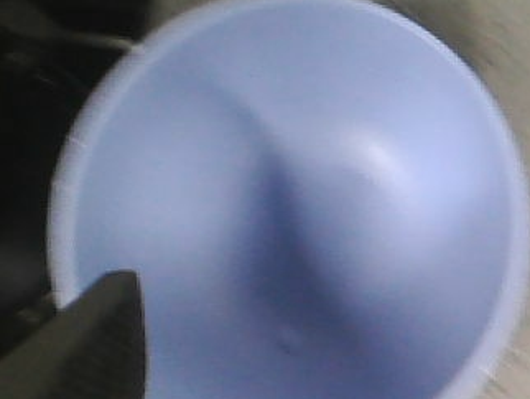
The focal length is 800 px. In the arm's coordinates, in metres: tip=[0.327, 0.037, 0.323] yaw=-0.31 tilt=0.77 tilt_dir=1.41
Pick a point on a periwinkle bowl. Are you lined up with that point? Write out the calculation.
Periwinkle bowl: at (292, 300)
Where the gripper would land if lowered vertically: (432, 380)
Error right in the picture ≈ -0.054 m
Error up in the picture ≈ 0.033 m
Picture right, in the arm's axes = (cos(yaw), sin(yaw)) = (cos(-0.31), sin(-0.31)) = (0.952, -0.305)
Picture up, in the arm's axes = (-sin(yaw), cos(yaw)) = (0.305, 0.952)
Move = error right × picture right + error up × picture up = -0.054 × (0.952, -0.305) + 0.033 × (0.305, 0.952) = (-0.041, 0.048) m
Target = tip + move = (0.327, 0.037) + (-0.041, 0.048) = (0.286, 0.085) m
Distance to move = √((-0.041)² + 0.048²) = 0.063 m
Lined up (within 0.02 m)? 0.063 ≥ 0.02, so no
